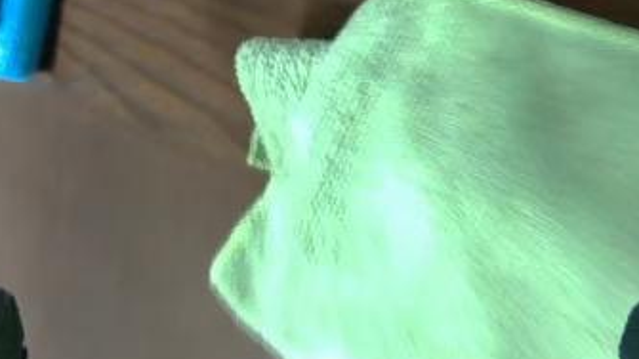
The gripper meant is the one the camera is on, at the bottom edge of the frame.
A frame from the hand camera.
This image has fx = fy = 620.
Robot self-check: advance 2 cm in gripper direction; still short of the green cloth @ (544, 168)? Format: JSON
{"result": true}

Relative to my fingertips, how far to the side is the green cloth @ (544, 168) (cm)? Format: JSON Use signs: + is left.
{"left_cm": -5.0}

